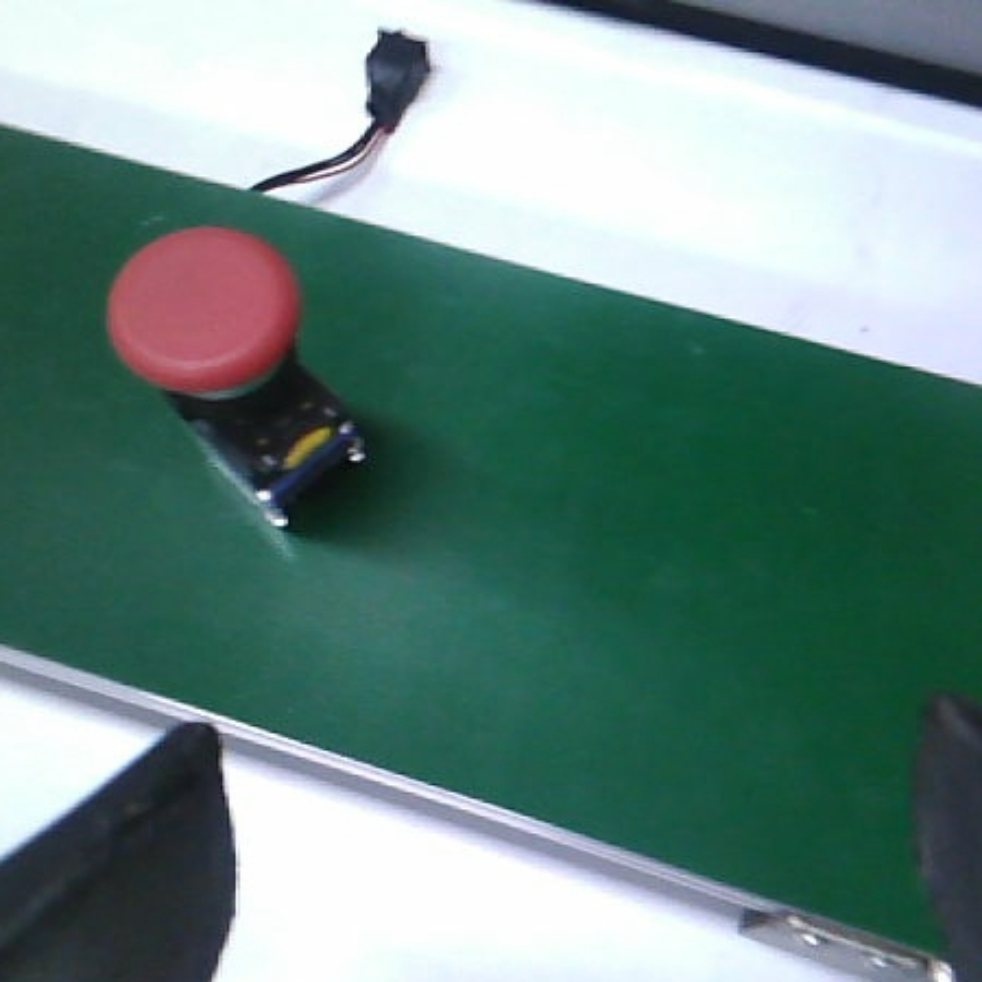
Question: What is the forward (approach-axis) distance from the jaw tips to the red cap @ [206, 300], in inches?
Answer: Approx. 4.7 in.

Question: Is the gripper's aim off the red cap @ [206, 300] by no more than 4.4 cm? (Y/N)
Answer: N

